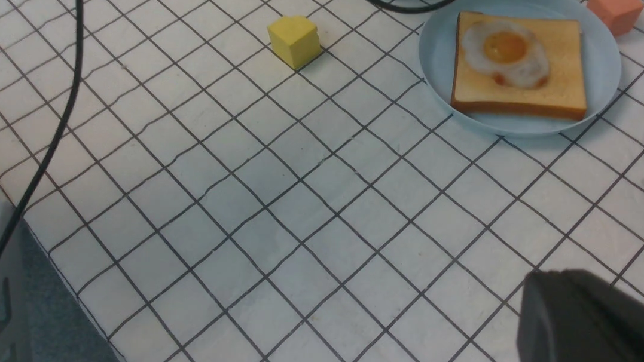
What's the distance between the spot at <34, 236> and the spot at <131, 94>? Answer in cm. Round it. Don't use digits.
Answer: Sixteen centimetres.
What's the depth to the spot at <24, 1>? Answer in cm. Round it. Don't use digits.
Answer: Sixty-three centimetres.
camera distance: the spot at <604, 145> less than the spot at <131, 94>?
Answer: Yes.
